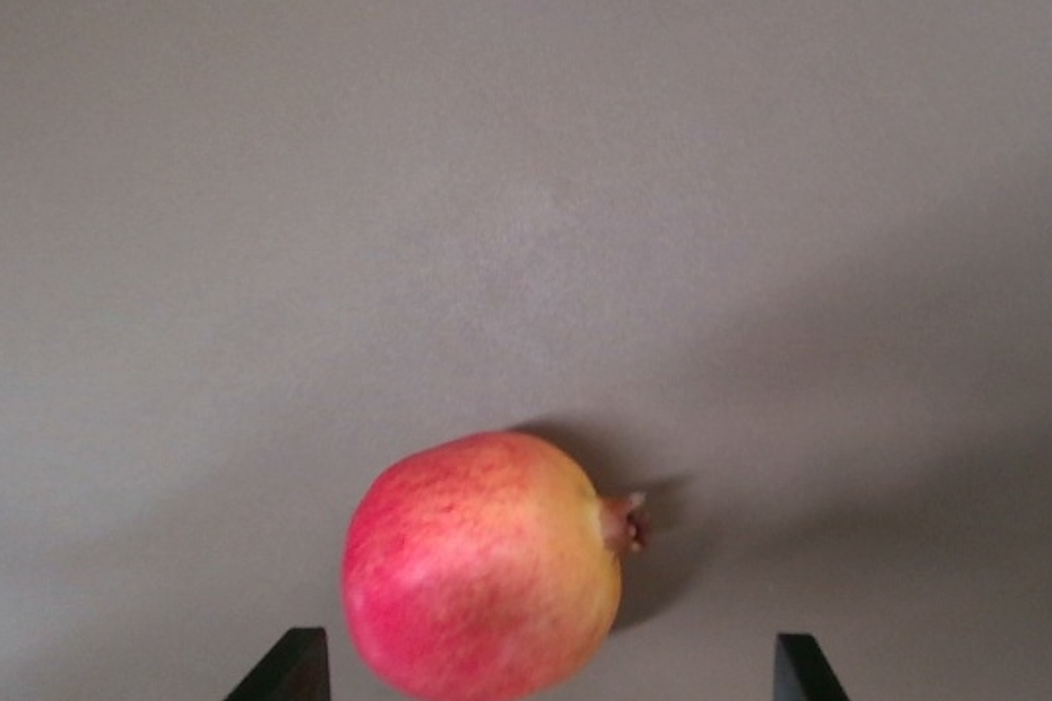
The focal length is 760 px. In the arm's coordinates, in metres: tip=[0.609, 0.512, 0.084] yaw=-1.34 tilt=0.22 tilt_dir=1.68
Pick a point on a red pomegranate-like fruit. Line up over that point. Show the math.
Red pomegranate-like fruit: at (487, 568)
Where the gripper would land: (588, 600)
Gap right in the image ≈ -0.022 m
Gap up in the image ≈ 0.011 m
Image right, in the arm's axes = (cos(yaw), sin(yaw)) = (cos(-1.34), sin(-1.34)) = (0.229, -0.973)
Image up, in the arm's axes = (-sin(yaw), cos(yaw)) = (0.973, 0.229)
Move = gap right × image right + gap up × image up = -0.022 × (0.229, -0.973) + 0.011 × (0.973, 0.229) = (0.006, 0.024) m
Goal = tip + move = (0.609, 0.512) + (0.006, 0.024) = (0.615, 0.536) m
Length of the move = √(0.006² + 0.024²) = 0.025 m
Lined up to begin with (within 0.02 m)? 0.025 ≥ 0.02, so no
